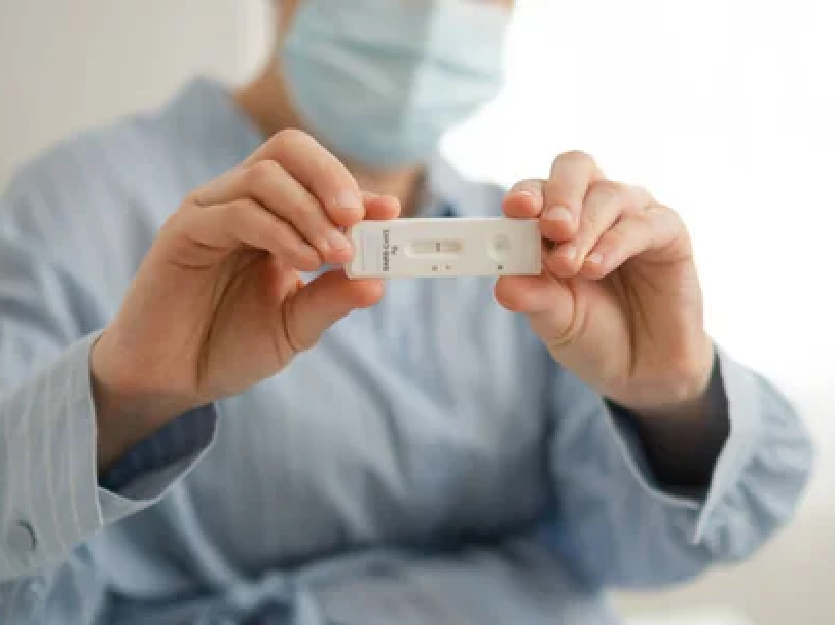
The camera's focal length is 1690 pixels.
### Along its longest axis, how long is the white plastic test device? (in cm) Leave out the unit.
6.6

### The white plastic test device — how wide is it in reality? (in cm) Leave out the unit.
2.1

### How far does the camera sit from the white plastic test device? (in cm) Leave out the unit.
60.4

